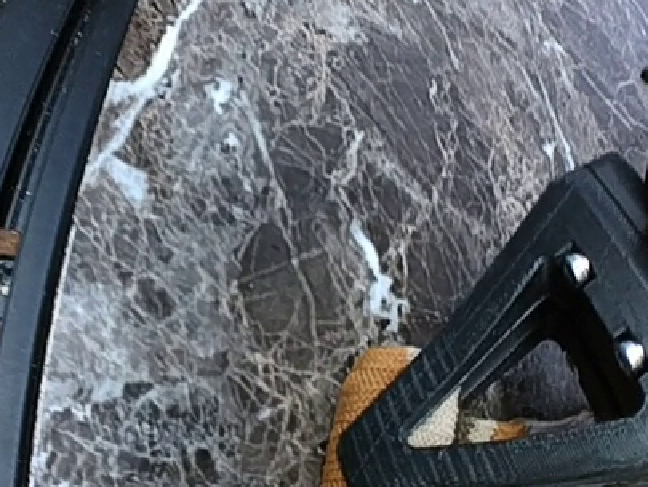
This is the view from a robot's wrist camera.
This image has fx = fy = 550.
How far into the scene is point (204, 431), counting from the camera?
116 mm
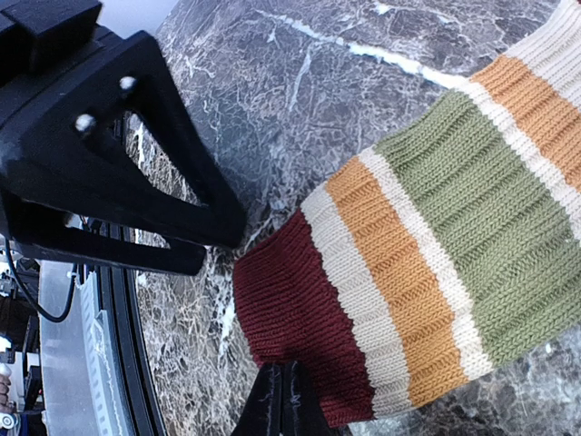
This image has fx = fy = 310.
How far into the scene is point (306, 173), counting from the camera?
118 mm
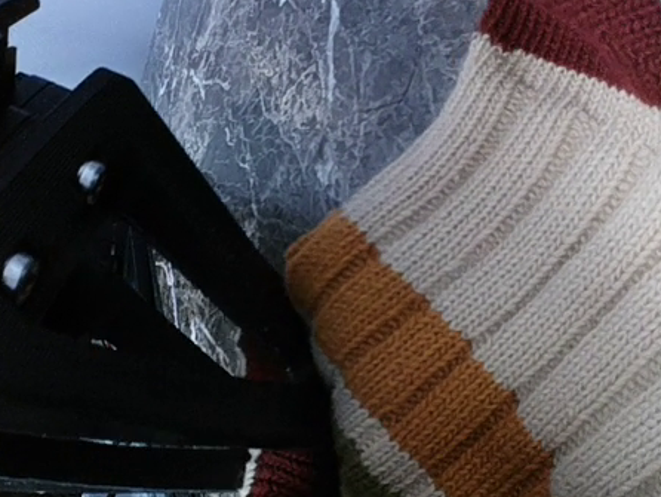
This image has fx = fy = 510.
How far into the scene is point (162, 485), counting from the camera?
97 mm
